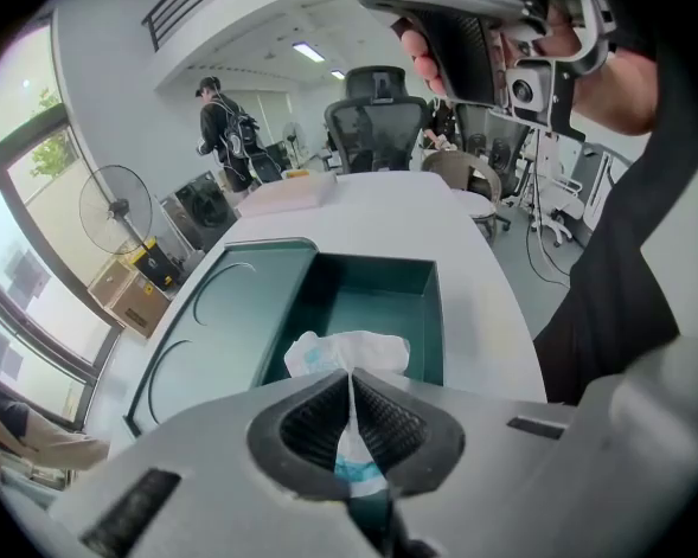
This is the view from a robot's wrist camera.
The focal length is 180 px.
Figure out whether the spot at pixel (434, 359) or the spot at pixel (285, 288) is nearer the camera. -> The spot at pixel (434, 359).
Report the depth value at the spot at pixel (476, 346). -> 16.9 centimeters.
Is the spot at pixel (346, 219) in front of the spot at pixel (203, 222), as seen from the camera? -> Yes.
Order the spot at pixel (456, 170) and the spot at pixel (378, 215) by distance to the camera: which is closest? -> The spot at pixel (378, 215).
